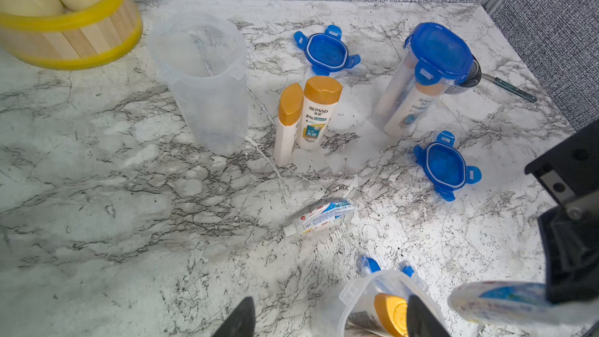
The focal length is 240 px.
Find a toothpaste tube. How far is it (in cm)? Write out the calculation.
Position in the image: (324, 217)
Opposite edges: (284, 231), (354, 206)
Size in the image = √((354 − 284)² + (231 − 206)²) = 74 px
Physical size ≈ 9.6 cm
Depth = focal length × physical size / size in the image = 240 × 9.6 / 74 = 31.1 cm
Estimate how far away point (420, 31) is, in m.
0.30
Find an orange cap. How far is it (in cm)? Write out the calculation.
Position in the image: (291, 95)
Opposite edges: (287, 125), (294, 83)
Size in the image = √((294 − 287)² + (125 − 83)²) = 43 px
Physical size ≈ 4.2 cm
Depth = focal length × physical size / size in the image = 240 × 4.2 / 43 = 23.4 cm
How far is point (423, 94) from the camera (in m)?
0.32
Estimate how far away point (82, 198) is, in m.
0.26
